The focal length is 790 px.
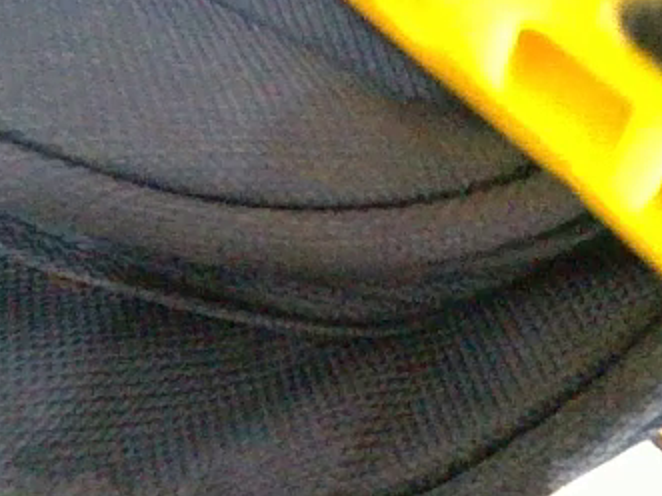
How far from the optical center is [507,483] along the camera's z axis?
62mm

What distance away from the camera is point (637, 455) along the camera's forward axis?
0.250m

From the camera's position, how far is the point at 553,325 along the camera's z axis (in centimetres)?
6.7

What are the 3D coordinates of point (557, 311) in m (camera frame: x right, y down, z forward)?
(0.019, 0.005, 0.067)

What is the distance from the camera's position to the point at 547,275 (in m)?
0.068

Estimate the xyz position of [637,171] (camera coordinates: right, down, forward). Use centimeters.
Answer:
(1.9, -0.5, 4.9)

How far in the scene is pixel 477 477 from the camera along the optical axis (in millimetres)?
62

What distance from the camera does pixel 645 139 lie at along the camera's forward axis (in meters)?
0.047

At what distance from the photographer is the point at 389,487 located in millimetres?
63

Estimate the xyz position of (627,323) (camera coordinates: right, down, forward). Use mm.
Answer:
(24, 6, 64)

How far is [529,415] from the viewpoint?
0.064m

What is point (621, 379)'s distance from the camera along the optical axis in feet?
0.207
